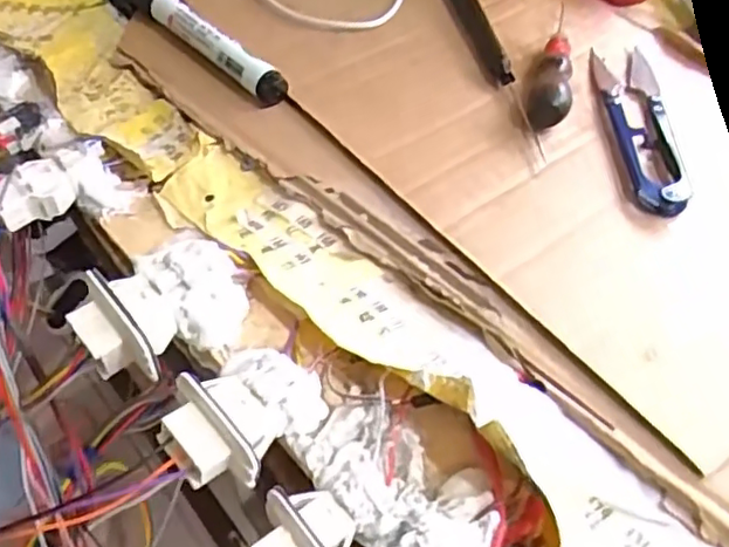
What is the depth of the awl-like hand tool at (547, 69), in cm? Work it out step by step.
Opposite edges: (561, 5), (561, 122)
Physical size parallel to the image plane ≈ 5.7 cm
Size in pixels = 122 - 5 = 117 px
Focal length ≈ 690 px
Distance = focal length · physical size / size in pixels = 690 · 5.7 / 117 = 33.6 cm
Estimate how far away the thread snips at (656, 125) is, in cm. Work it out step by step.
Opposite edges: (592, 49), (650, 214)
Physical size parallel to the image plane ≈ 8.3 cm
Size in pixels = √((650 - 592)² + (214 - 49)²) = 175 px
Distance = focal length · physical size / size in pixels = 690 · 8.3 / 175 = 32.7 cm
